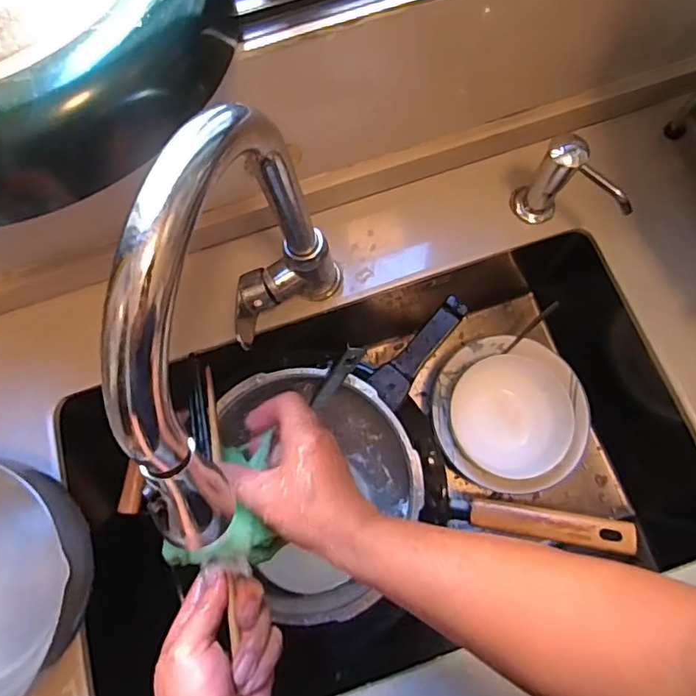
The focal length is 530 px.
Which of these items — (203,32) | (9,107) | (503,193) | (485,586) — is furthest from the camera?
(503,193)

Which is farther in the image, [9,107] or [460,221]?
[460,221]

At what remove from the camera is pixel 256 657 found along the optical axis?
446 millimetres

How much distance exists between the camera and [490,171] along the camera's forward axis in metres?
0.613

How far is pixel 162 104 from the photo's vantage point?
0.334 m

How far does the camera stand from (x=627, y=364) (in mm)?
724

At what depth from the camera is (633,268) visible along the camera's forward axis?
1.878 feet

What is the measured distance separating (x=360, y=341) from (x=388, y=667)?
440 millimetres

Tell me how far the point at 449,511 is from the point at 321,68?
640mm

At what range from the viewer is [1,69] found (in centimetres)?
27.7

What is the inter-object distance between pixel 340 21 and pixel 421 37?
0.348 metres

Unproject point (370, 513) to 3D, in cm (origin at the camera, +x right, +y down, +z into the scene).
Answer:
(1.7, 12.0, 41.5)

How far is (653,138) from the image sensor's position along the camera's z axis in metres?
0.613

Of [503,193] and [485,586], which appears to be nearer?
[485,586]

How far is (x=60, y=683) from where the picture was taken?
53.8 centimetres

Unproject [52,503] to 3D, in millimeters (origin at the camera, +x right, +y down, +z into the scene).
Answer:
(-255, 129, 485)

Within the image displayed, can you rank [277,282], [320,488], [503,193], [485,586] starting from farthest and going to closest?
[503,193], [277,282], [320,488], [485,586]

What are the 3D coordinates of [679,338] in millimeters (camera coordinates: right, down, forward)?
(351, -13, 557)

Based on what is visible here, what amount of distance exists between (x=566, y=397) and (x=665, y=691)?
43.0 centimetres

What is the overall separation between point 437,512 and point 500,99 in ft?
1.760

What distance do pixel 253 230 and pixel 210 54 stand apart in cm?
27.6

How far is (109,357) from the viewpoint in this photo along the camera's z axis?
0.746ft

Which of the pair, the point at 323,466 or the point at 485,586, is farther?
the point at 323,466
